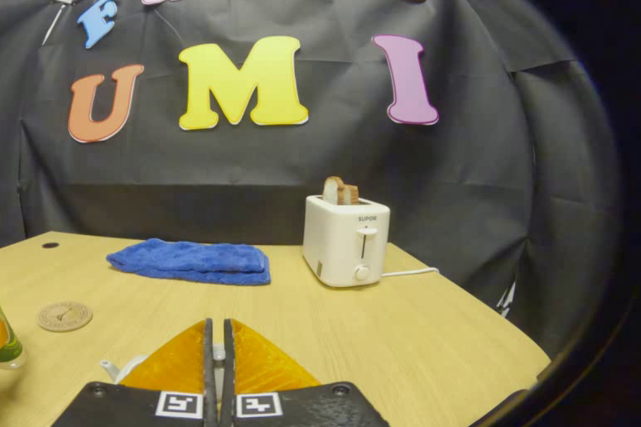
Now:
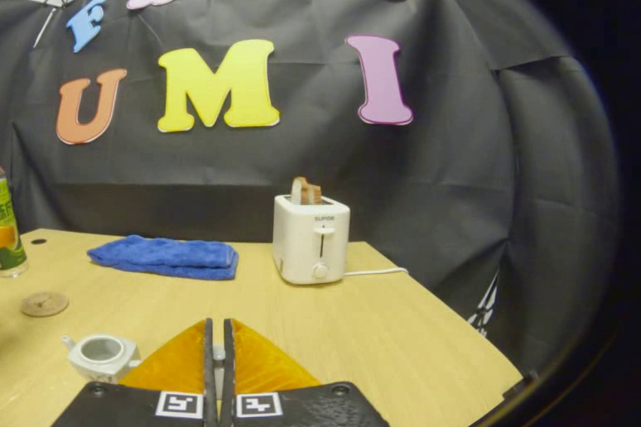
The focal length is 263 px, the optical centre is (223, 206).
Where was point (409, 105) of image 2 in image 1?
[434, 105]
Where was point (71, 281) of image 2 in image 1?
[92, 289]
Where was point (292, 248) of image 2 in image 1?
[333, 250]
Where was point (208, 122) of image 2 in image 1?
[233, 119]
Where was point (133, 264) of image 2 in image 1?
[159, 270]
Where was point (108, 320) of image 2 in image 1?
[139, 332]
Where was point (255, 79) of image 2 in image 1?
[282, 76]
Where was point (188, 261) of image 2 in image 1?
[219, 265]
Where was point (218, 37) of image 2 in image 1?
[240, 33]
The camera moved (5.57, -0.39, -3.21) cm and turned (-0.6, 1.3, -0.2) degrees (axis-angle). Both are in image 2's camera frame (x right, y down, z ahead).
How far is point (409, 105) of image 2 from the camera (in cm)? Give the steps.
Match in image 1: (434, 105)
Lens distortion: too large to triangulate
Depth ≈ 49.8 cm
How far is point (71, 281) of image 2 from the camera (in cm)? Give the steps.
Match in image 1: (92, 289)
Lens distortion: too large to triangulate
Depth ≈ 46.1 cm
